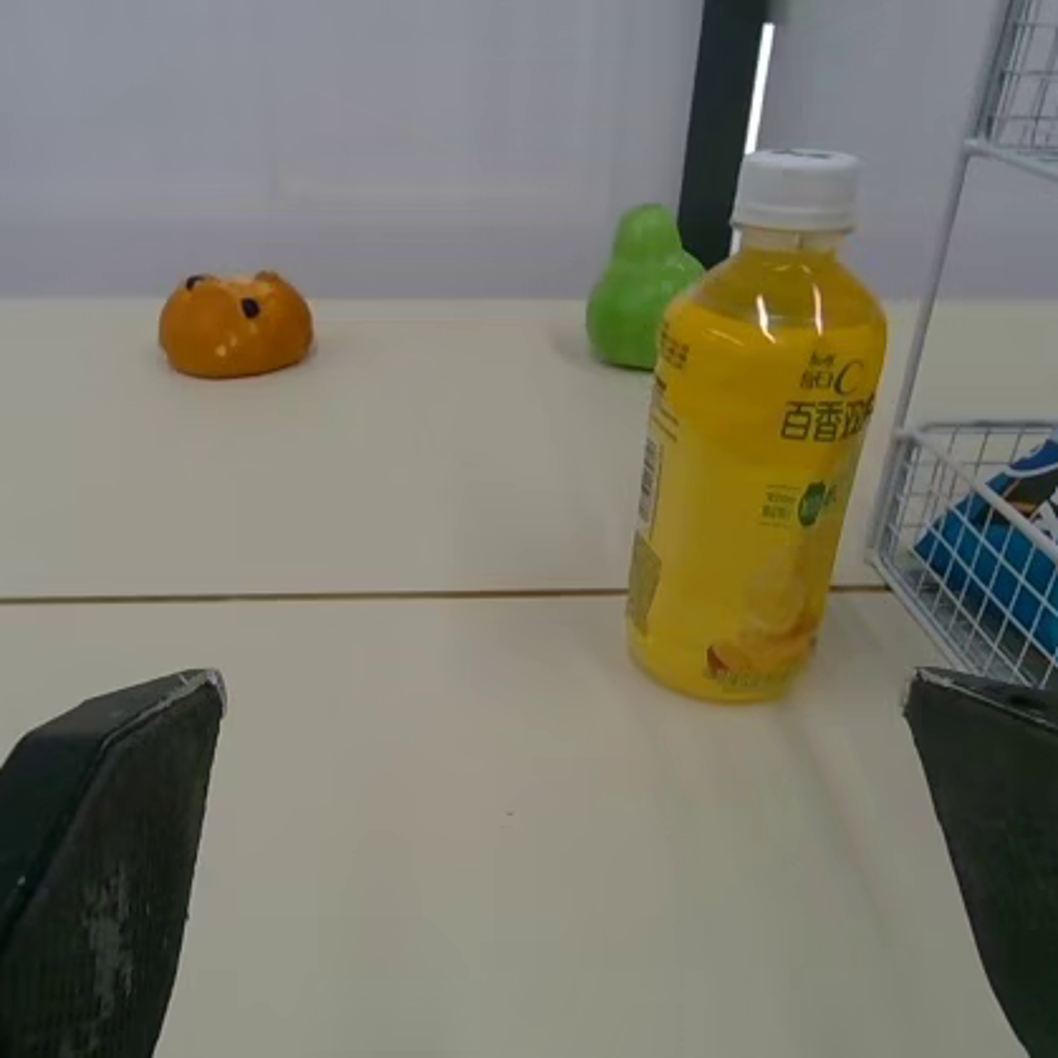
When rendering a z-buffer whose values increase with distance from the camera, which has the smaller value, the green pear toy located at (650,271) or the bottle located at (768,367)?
the bottle
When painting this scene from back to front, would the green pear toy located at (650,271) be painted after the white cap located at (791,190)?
no
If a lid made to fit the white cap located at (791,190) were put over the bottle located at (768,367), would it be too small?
yes
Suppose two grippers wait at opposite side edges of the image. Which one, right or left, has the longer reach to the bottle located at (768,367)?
left
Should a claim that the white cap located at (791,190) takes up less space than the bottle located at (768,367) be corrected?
no
